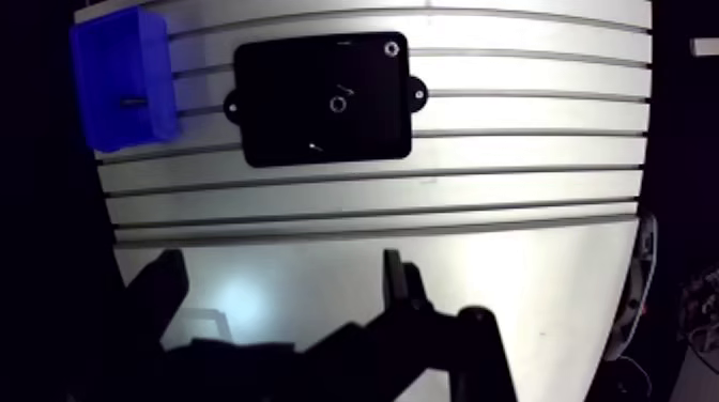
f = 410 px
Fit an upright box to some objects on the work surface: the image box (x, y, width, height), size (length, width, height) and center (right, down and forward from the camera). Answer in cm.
- blue plastic bin: [71, 7, 108, 145]; [16.7, 11.2, 7.9]; [-28.2, -15.1, 42.7] cm

